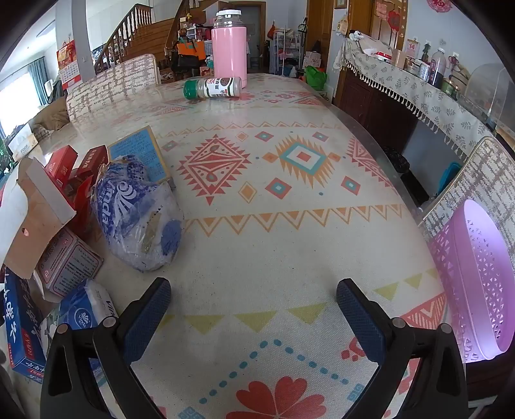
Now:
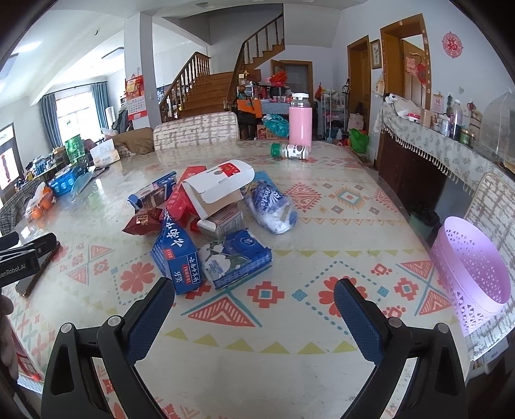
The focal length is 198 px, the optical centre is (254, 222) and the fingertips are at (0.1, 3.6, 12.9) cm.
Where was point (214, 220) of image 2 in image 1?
[43, 271]
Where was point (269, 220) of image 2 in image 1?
[121, 255]
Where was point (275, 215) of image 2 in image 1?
[128, 244]
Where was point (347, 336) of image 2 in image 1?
out of view
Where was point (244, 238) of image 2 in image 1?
[79, 312]
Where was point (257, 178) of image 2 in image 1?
[119, 153]
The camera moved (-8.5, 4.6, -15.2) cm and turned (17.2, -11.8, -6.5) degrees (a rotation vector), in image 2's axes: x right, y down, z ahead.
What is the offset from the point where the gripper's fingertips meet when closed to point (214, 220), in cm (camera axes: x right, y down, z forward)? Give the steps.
In image 1: (43, 271)
Lens distortion: too large to triangulate
Depth ≈ 24.4 cm
Right of the camera = (x - centre x) × depth / focal length = (214 - 254) × 24.4 / 198 = -4.9 cm
Down from the camera = (y - centre y) × depth / focal length = (220 - 222) × 24.4 / 198 = -0.2 cm
From the fingertips = (right, down, depth) - fingertips = (-4.9, -0.2, 24.4) - (0.1, 3.6, 12.9) = (-5.0, -3.8, 11.5) cm
Would closing now pinch that exact spot? no
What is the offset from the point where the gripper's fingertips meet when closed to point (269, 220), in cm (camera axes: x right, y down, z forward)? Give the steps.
In image 1: (121, 255)
Lens distortion: too large to triangulate
Depth ≈ 26.2 cm
Right of the camera = (x - centre x) × depth / focal length = (269 - 254) × 26.2 / 198 = 2.0 cm
Down from the camera = (y - centre y) × depth / focal length = (220 - 222) × 26.2 / 198 = -0.3 cm
From the fingertips = (right, down, depth) - fingertips = (2.0, -0.3, 26.2) - (0.1, 3.6, 12.9) = (1.9, -3.9, 13.3) cm
Would closing now pinch that exact spot? no
